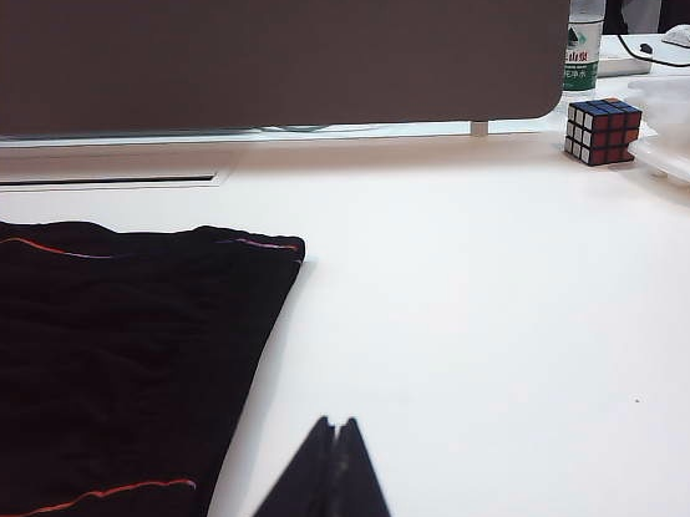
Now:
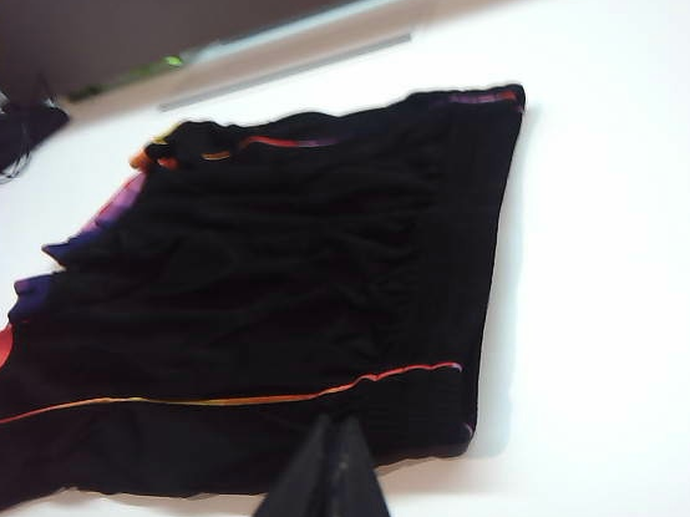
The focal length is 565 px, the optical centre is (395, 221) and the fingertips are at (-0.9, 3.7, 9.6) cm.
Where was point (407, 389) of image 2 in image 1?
[136, 505]
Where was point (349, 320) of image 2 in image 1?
[84, 436]
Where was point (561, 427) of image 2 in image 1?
out of view
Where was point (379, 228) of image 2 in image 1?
[139, 347]
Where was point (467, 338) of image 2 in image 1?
[207, 459]
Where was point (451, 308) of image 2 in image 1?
[197, 429]
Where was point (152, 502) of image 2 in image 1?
out of view
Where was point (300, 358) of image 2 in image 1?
[16, 473]
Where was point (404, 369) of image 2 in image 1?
[135, 486]
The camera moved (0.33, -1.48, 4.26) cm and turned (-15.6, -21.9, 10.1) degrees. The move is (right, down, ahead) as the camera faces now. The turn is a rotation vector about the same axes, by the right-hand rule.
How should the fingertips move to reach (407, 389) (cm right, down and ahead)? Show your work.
Match in image 1: (136, 505)
Lens distortion: small
With the camera's turn undone = (136, 505) rotated by (15.6, 21.9, -10.1) degrees = (412, 334)
Disparity in y = 334 - 389 = -55 px
Pixels from centre = 334 - 221 = 113 px
Depth = (focal length × move down - pixels from centre × move ahead) / disparity = (565 × (-1.48) - 113 × 4.26) / (-55) = (-836.2 - 481.38) / (-55) = -1317.58 / (-55) = 24.0 cm
Right of the camera = (x - centre x) × depth / focal length = (407 - 395) × 24.0 / 565 = 0.5 cm
Down from the camera = (y - centre y) × depth / focal length = (389 - 221) × 24.0 / 565 = 7.1 cm
From the fingertips = (right, down, depth) - fingertips = (0.5, 7.1, 24.0) - (-0.9, 3.7, 9.6) = (1.4, 3.4, 14.4) cm
If I closed now, would that point be between the fingertips? no
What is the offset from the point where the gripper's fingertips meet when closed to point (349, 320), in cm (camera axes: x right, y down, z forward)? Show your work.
Match in image 1: (84, 436)
Lens distortion: small
With the camera's turn undone = (84, 436) rotated by (15.6, 21.9, -10.1) degrees = (359, 283)
Disparity in y = 283 - 320 = -37 px
Pixels from centre = 283 - 221 = 62 px
Depth = (focal length × move down - pixels from centre × move ahead) / disparity = (565 × (-1.48) - 62 × 4.26) / (-37) = (-836.2 - 264.12) / (-37) = -1100.32 / (-37) = 29.7 cm
Right of the camera = (x - centre x) × depth / focal length = (349 - 395) × 29.7 / 565 = -2.4 cm
Down from the camera = (y - centre y) × depth / focal length = (320 - 221) × 29.7 / 565 = 5.2 cm
From the fingertips = (right, down, depth) - fingertips = (-2.4, 5.2, 29.7) - (-0.9, 3.7, 9.6) = (-1.5, 1.5, 20.1) cm
If I closed now, would that point be between the fingertips? no
